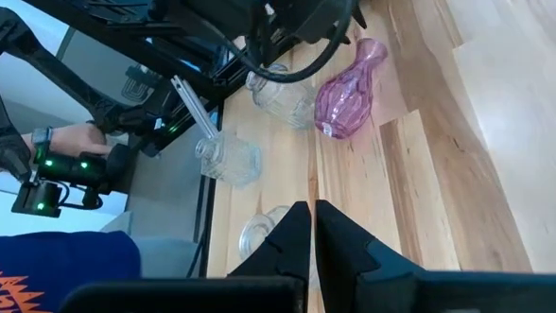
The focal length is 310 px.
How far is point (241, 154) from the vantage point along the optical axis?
1.465ft

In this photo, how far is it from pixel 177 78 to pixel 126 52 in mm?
92

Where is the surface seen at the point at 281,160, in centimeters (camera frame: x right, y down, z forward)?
(0.5, 0.5, 43.3)

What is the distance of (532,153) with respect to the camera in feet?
0.729

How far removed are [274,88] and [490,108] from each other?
0.219m

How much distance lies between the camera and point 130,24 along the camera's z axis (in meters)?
0.486

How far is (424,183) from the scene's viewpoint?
0.896 ft

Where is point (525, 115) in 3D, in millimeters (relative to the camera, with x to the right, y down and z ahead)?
(192, -32, 234)

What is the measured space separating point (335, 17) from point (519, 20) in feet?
0.532

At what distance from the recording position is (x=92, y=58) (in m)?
1.893

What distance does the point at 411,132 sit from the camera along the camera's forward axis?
0.300m

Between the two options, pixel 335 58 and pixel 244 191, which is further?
pixel 244 191

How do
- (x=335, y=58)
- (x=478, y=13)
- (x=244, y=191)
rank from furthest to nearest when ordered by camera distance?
(x=244, y=191) > (x=335, y=58) > (x=478, y=13)

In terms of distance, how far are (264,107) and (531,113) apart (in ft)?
0.861

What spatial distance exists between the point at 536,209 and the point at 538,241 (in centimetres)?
2.2

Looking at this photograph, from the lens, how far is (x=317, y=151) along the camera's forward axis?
38.7cm

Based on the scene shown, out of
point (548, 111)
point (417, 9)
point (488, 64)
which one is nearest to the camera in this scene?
point (548, 111)

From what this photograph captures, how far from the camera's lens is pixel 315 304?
31.1cm

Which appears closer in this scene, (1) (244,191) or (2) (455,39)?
(2) (455,39)

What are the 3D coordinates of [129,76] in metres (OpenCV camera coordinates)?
(-0.975, -0.526, 2.016)

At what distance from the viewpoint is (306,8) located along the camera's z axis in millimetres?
243

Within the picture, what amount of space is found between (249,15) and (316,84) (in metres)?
0.219

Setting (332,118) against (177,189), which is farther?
(177,189)
